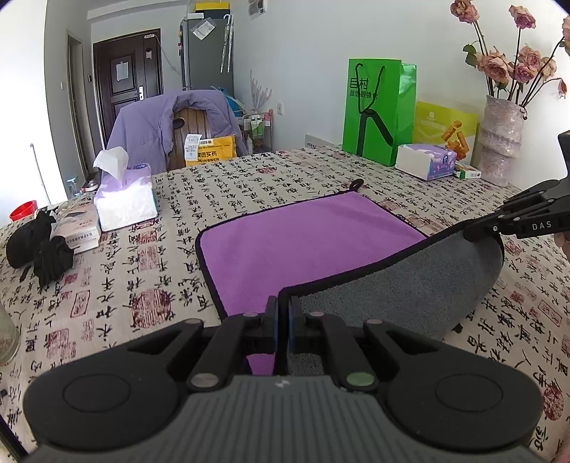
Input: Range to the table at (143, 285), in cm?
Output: 27.4 centimeters
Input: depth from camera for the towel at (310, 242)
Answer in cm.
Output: 33.9 centimeters
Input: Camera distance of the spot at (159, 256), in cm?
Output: 32.0 centimeters
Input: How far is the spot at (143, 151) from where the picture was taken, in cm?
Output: 86.4 centimeters
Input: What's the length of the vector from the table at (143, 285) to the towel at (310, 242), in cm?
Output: 21.3 centimeters
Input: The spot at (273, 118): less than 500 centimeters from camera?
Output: yes
